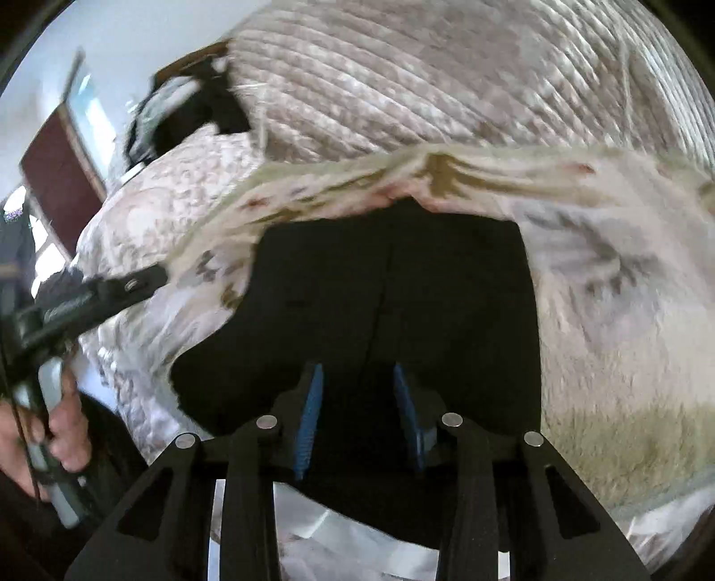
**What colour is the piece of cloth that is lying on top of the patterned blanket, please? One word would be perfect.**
Black

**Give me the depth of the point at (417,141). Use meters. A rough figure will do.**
The depth of the point at (417,141) is 0.44 meters.

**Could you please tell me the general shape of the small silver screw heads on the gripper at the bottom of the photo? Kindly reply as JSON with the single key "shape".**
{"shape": "round"}

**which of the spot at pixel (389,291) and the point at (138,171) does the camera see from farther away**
Comparing how far the spot at pixel (389,291) and the point at (138,171) are from the camera, the farther is the point at (138,171).

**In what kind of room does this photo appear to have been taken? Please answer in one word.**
Bedroom

